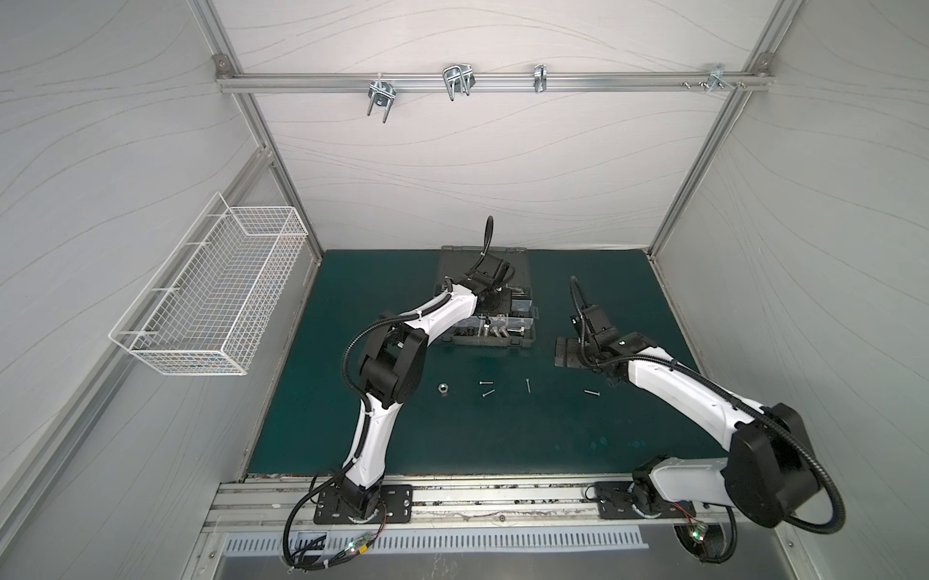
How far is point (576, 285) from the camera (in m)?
0.760
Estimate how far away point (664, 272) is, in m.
1.260
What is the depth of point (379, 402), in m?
0.576
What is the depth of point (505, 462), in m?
0.813
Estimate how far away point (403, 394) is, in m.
0.543
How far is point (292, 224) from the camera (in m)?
0.781
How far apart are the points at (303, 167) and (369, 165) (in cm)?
19.1
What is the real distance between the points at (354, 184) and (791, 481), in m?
1.114
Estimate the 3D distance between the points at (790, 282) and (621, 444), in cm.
50.6
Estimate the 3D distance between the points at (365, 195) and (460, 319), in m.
0.618
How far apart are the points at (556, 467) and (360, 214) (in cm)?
92.0
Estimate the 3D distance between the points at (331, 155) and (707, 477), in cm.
109.6
